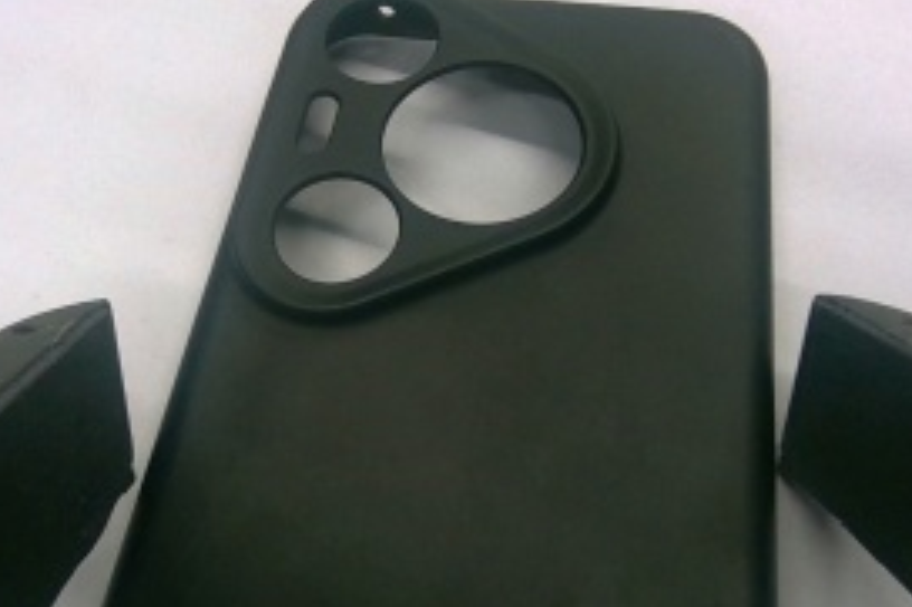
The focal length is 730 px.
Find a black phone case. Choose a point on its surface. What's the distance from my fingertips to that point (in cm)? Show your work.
Where the fingertips would meet: pixel (461, 401), depth ≈ 11.2 cm
Black phone case: pixel (447, 555), depth ≈ 8.2 cm
Forward = object depth − fingertip depth = 8.2 − 11.2 = -3.0 cm
Right of the fingertips ≈ -0.4 cm
Down from the fingertips ≈ 1.5 cm
Total distance = √(forward² + right² + down²) = √((-3.0)² + (-0.4)² + 1.5²) = 3.4 cm
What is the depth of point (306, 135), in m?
0.109
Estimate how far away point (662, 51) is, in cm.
11.0
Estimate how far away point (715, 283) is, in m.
0.093
